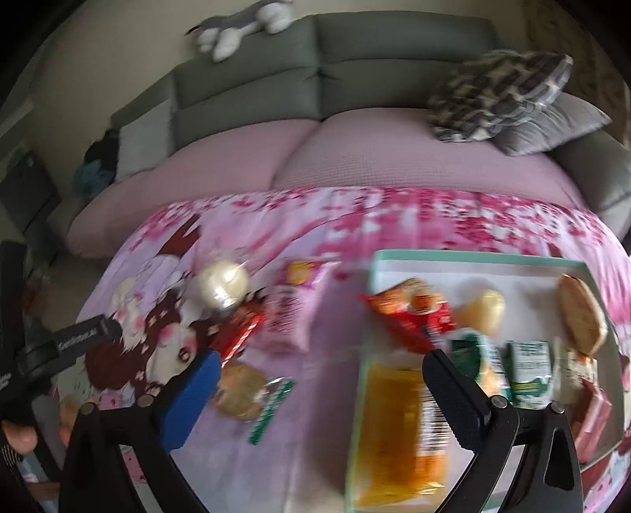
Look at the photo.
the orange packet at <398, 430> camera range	12.6 centimetres
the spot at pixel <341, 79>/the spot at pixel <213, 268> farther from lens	the spot at pixel <341, 79>
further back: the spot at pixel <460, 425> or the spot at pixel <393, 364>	the spot at pixel <393, 364>
